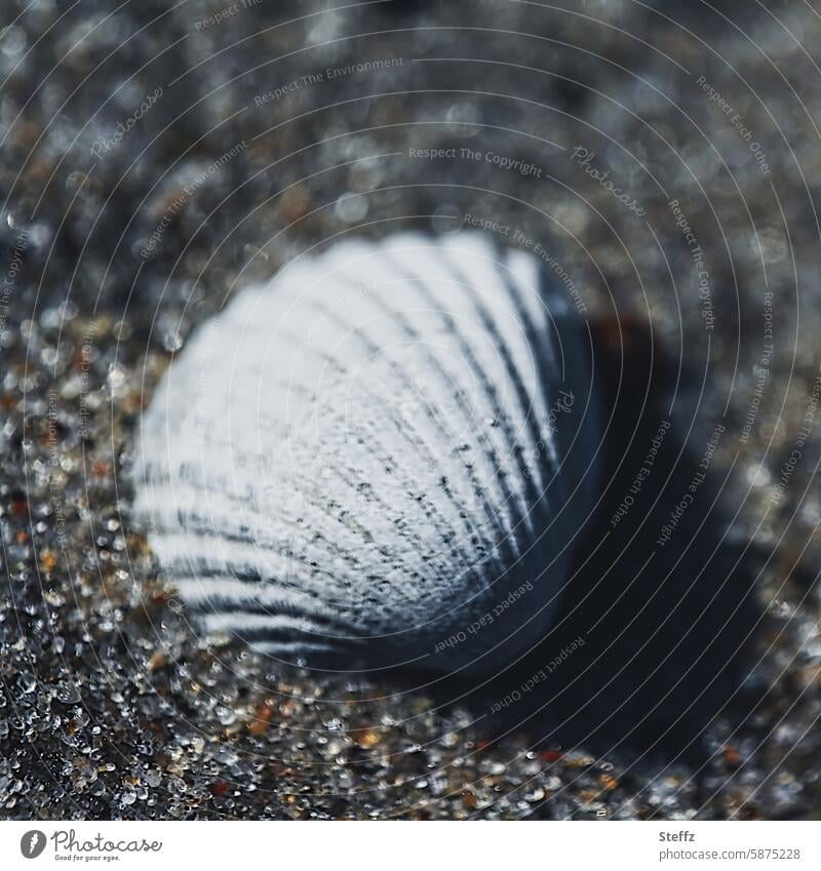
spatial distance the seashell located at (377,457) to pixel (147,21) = 25mm.
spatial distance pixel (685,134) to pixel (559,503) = 19mm.
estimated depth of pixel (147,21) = 60mm.
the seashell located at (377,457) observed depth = 54mm.
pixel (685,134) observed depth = 59mm.
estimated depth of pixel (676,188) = 59mm.
